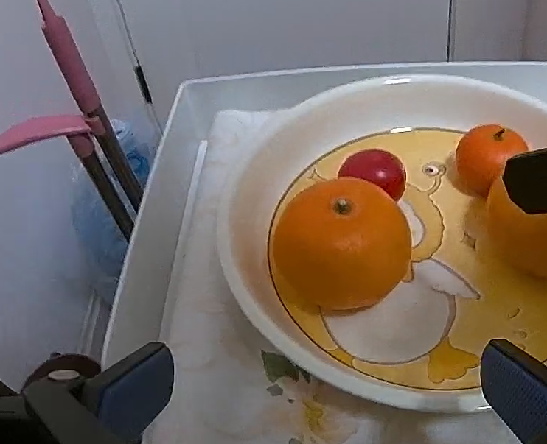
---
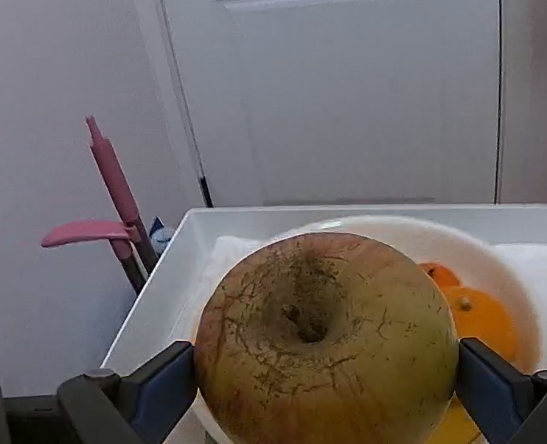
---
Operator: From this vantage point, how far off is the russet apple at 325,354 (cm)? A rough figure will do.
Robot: 12 centimetres.
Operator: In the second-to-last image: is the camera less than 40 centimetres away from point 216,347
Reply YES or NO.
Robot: YES.
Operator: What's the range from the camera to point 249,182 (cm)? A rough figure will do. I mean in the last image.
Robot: 143 centimetres.
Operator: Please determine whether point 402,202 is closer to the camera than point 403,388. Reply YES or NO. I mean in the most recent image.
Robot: NO.
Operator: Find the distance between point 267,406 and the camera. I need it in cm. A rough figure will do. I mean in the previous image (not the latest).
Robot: 21 centimetres.
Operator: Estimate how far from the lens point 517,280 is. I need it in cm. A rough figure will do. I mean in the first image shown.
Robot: 23 centimetres.
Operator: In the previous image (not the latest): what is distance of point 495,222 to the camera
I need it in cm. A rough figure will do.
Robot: 22 centimetres.
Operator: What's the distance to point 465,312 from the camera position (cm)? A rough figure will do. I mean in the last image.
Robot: 25 centimetres.
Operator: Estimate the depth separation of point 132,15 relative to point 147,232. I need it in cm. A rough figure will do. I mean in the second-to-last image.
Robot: 94 centimetres.
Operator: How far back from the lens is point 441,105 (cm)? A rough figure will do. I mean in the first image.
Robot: 30 centimetres.
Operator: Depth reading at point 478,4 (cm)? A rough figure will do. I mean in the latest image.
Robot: 103 centimetres.
